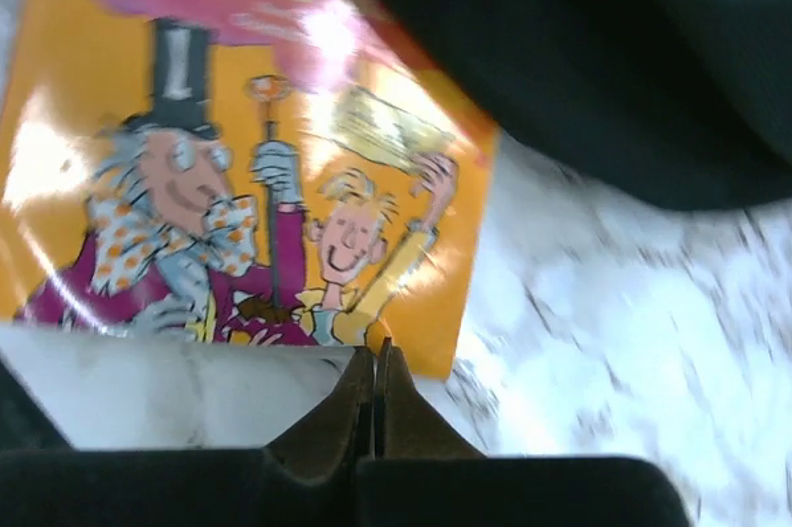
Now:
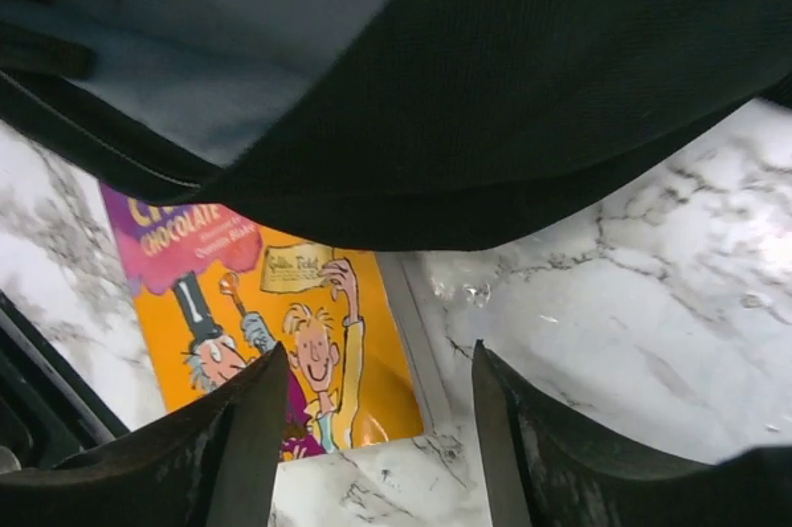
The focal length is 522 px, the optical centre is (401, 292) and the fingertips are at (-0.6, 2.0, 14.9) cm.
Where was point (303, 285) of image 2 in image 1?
[382, 157]
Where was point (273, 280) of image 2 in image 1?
[342, 127]
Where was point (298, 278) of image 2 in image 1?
[379, 146]
